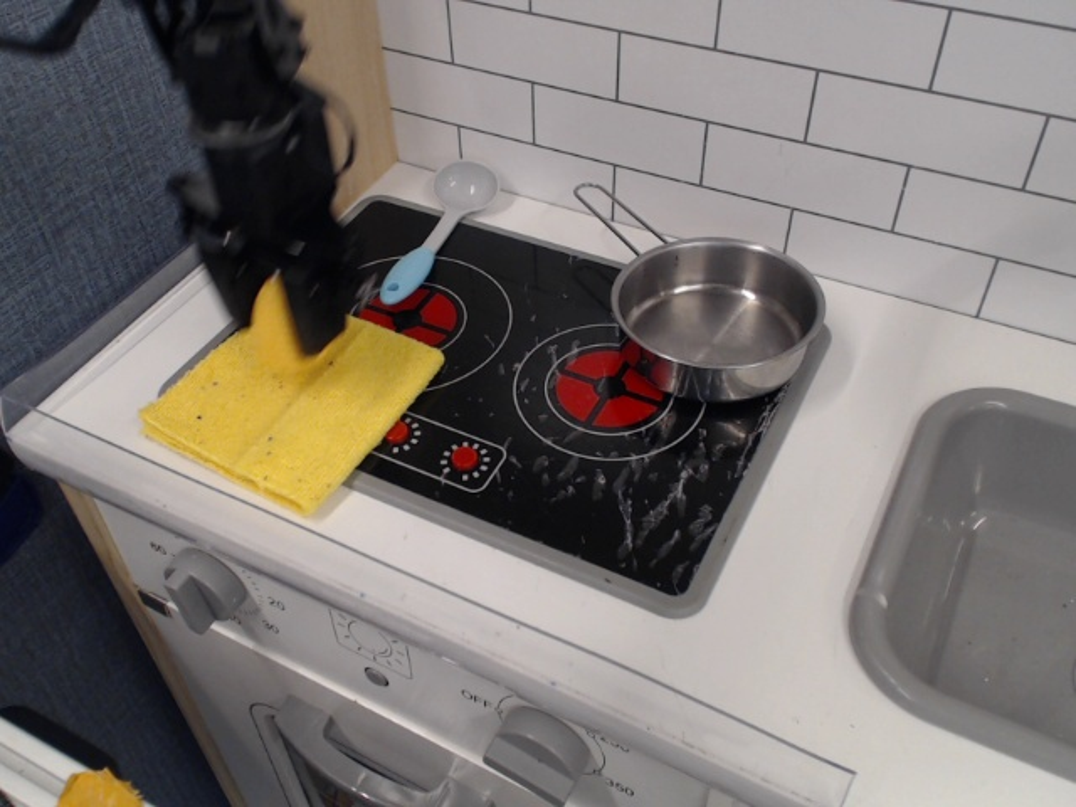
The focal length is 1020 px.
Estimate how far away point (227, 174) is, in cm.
40.7
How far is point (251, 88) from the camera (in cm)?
37.8
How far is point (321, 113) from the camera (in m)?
0.420
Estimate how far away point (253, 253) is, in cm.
44.4
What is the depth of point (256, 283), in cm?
47.3
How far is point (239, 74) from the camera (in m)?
0.374
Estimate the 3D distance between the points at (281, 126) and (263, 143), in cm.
1.0
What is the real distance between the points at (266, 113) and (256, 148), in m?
0.014
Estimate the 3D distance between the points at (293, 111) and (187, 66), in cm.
4.5
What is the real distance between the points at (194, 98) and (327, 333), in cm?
12.1
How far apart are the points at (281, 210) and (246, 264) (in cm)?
5.3
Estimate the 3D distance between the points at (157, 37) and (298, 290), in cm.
10.9
